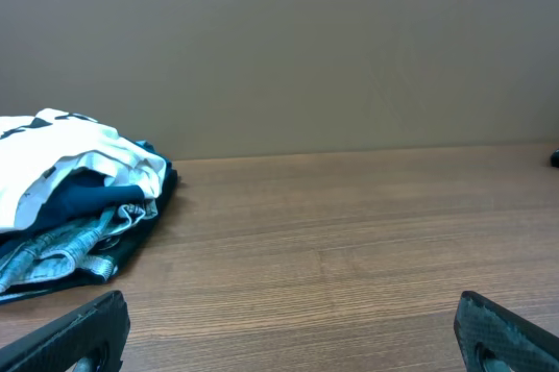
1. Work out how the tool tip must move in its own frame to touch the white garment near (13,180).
0.247m to the left, 0.051m down, 0.195m forward.
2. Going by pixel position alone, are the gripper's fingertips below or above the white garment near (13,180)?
Below.
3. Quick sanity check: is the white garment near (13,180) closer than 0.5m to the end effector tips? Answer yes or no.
Yes.
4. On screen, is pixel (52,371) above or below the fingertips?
Below.
